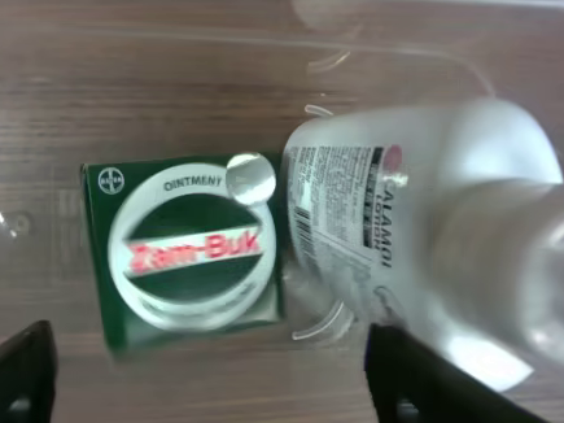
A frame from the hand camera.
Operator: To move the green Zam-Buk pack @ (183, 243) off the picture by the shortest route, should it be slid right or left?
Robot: Left.
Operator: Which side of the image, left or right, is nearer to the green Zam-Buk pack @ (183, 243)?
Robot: Left.
